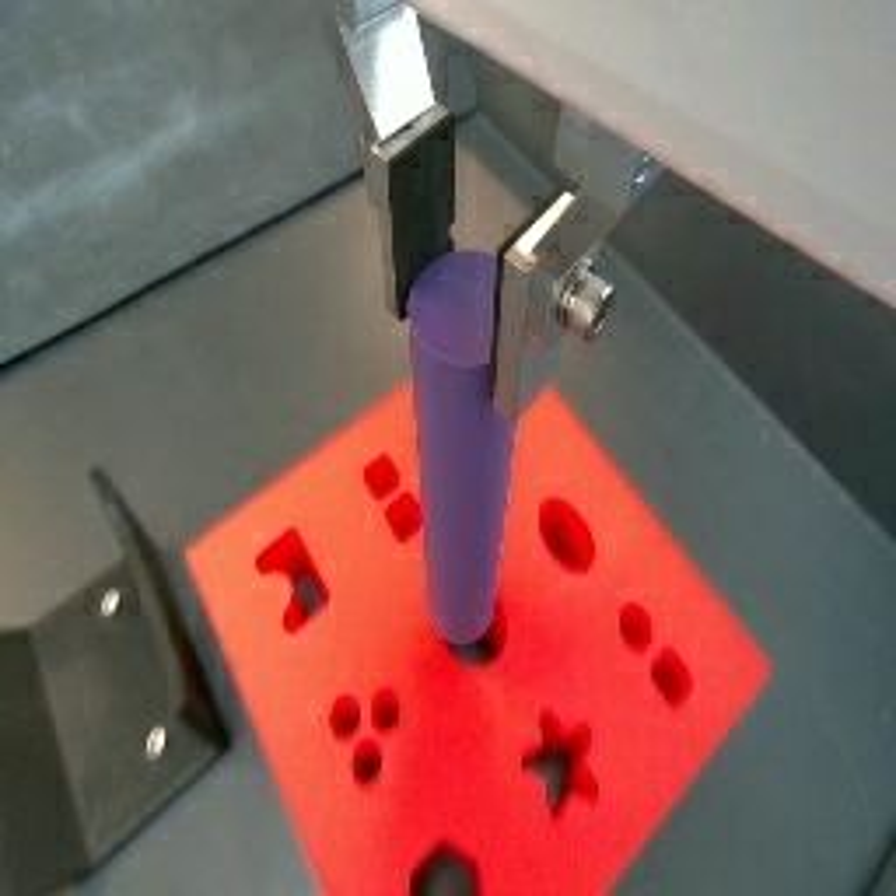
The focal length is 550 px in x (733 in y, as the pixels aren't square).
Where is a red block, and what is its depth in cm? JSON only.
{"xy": [610, 666], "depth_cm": 28.5}
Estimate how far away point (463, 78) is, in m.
0.55
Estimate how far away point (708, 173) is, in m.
0.07
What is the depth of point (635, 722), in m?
0.27
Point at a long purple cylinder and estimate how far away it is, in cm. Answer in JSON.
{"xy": [463, 446], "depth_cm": 16.3}
